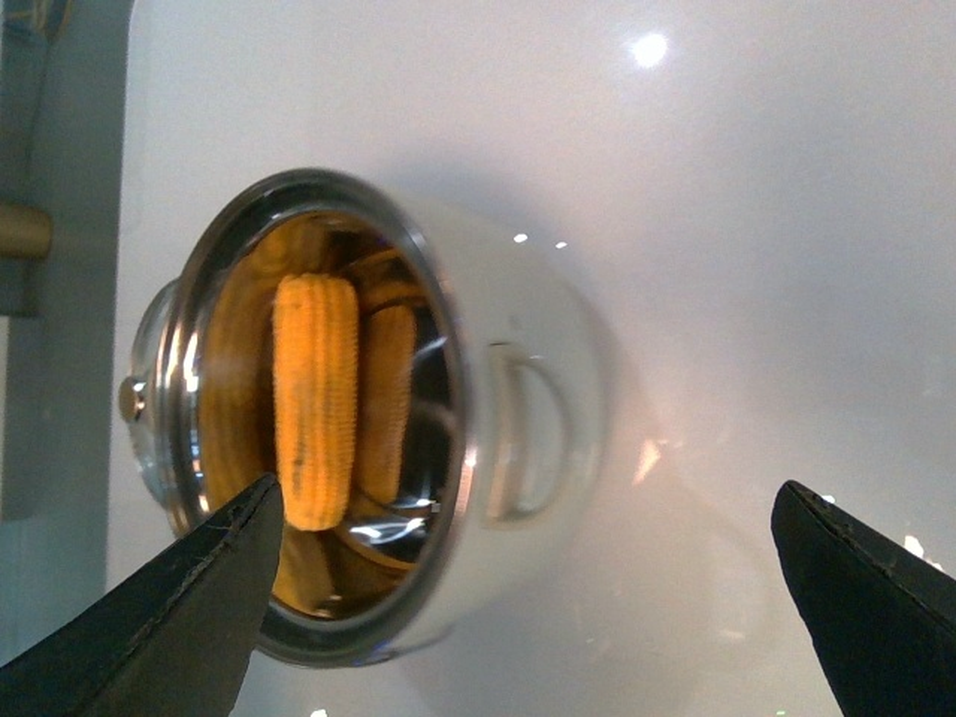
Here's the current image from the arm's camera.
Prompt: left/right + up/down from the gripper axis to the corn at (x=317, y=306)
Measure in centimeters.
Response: left: 10.0 cm; down: 7.1 cm

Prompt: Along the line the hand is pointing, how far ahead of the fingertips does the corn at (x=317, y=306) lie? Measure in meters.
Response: 0.233 m

